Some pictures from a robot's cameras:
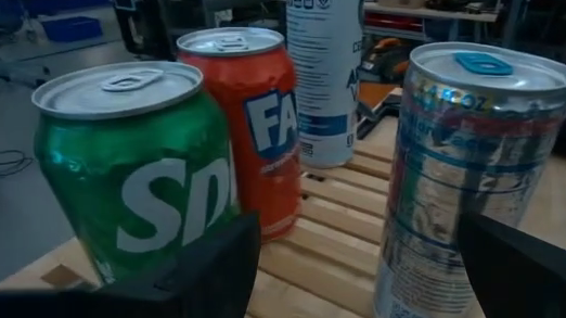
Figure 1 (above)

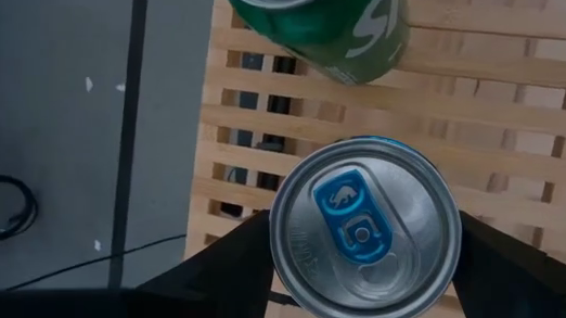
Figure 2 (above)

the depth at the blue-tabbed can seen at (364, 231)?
I'd say 9.6cm.
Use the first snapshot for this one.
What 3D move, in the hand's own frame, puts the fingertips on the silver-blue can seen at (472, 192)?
3.3cm right, 1.0cm up and 0.7cm forward in the hand's frame.
